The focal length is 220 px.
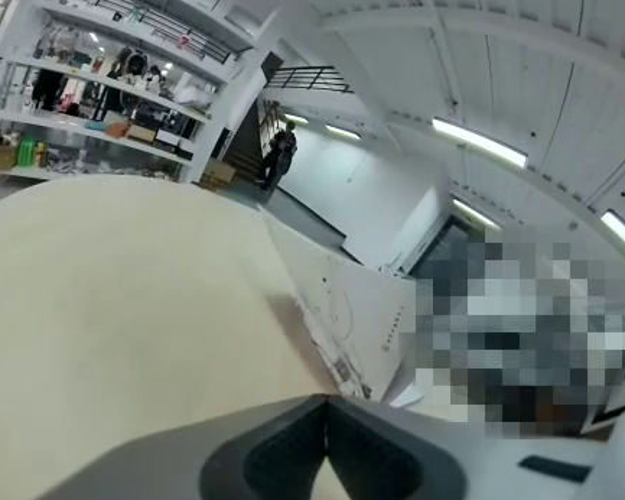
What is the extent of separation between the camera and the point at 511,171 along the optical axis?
222.7 centimetres

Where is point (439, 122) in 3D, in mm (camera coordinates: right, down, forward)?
(1459, -1577, 2244)

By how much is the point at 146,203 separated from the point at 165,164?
2231 millimetres

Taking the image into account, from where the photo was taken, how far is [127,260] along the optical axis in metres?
0.246

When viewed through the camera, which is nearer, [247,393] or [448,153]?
[247,393]

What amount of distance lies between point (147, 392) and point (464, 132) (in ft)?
9.995

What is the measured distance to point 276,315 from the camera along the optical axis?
31.5cm

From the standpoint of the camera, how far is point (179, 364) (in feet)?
0.552

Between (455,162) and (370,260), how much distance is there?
2.683 meters

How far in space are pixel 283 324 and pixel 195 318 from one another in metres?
0.125

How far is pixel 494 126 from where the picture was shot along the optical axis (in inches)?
81.93

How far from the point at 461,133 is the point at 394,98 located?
60.77 inches

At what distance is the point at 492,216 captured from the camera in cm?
388.5

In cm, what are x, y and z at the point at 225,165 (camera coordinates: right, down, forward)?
(-121.2, -121.0, 297.4)

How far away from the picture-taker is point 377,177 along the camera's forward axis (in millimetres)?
4868

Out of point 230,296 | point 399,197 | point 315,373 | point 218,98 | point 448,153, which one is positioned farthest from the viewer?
point 399,197

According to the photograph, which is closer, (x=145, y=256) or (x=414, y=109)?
(x=145, y=256)

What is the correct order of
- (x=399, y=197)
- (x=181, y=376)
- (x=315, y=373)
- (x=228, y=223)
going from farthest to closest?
(x=399, y=197) > (x=228, y=223) > (x=315, y=373) > (x=181, y=376)

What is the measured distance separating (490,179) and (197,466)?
4688 millimetres

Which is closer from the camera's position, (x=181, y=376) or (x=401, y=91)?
(x=181, y=376)

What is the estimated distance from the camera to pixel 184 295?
0.827ft

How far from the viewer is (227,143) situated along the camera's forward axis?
13.567 ft

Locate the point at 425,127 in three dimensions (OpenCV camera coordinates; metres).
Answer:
(1.770, -2.048, 3.160)
